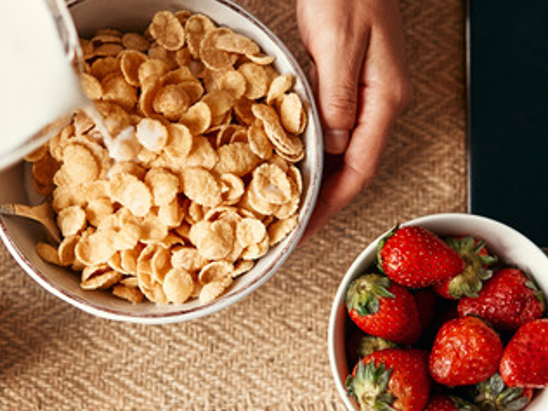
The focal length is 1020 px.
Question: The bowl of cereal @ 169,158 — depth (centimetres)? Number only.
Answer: 49.0

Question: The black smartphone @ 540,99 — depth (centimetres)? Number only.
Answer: 57.5

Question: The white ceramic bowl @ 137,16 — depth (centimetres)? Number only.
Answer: 52.7

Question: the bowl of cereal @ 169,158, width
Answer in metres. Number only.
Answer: 0.165

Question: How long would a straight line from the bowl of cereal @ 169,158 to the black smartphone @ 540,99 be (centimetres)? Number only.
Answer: 23.1

